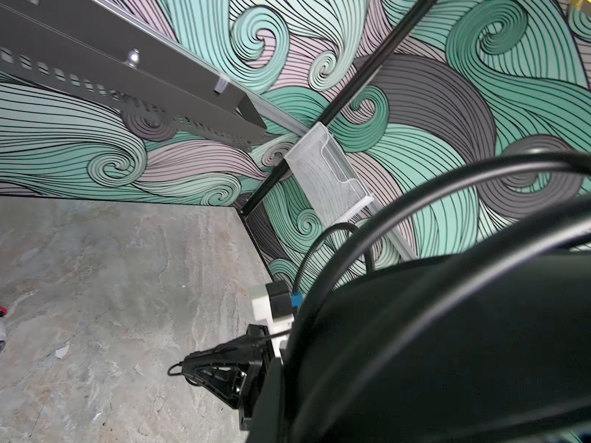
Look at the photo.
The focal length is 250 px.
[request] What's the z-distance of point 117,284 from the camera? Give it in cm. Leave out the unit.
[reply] 51.1
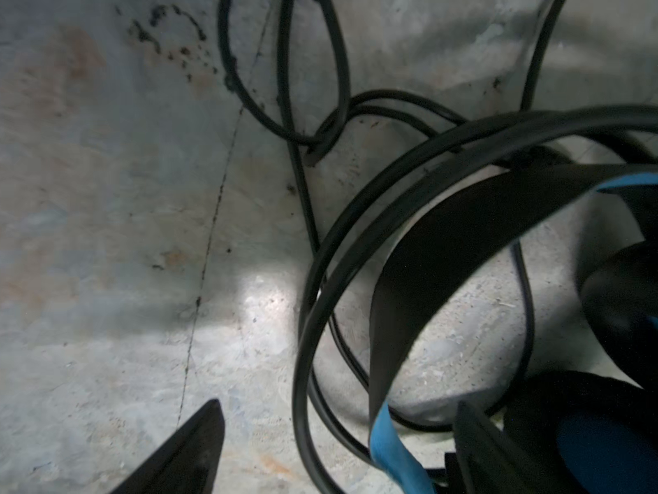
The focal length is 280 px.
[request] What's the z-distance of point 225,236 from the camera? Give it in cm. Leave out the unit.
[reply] 10.9
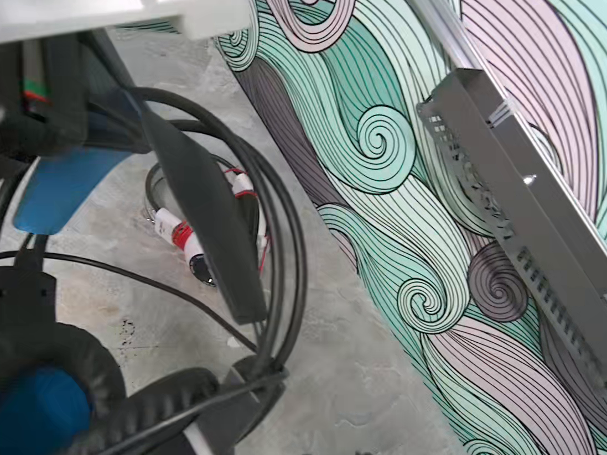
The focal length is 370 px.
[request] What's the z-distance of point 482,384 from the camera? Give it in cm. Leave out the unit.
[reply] 65.8
